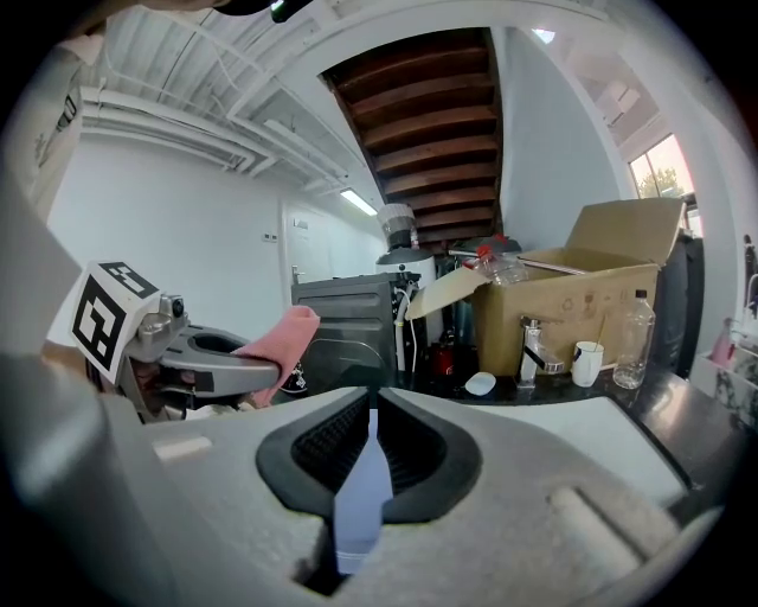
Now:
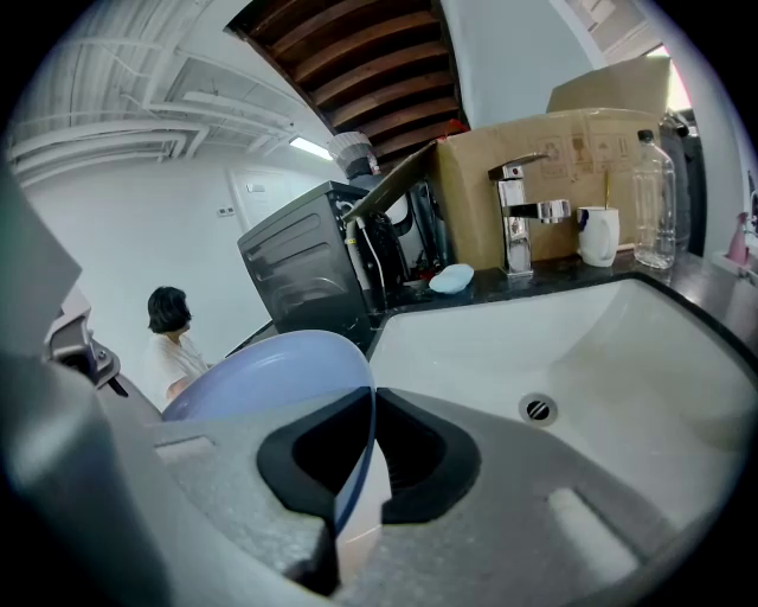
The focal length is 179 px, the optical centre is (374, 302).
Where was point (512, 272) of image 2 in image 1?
[521, 384]
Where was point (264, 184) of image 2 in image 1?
[308, 222]
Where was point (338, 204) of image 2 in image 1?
[395, 290]
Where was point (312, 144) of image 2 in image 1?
[358, 197]
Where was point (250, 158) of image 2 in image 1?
[302, 195]
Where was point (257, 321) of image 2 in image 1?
hidden
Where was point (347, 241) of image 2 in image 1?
[396, 322]
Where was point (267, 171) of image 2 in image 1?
[314, 211]
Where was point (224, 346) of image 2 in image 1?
hidden
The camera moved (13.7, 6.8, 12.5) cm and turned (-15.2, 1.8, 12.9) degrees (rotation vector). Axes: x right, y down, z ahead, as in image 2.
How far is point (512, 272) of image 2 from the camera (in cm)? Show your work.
Match in image 1: (521, 384)
Lens distortion: too large to triangulate
Estimated depth ≈ 24.8 cm
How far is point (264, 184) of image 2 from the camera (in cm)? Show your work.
Match in image 1: (308, 222)
Lens distortion: too large to triangulate
Estimated depth ≈ 203.7 cm
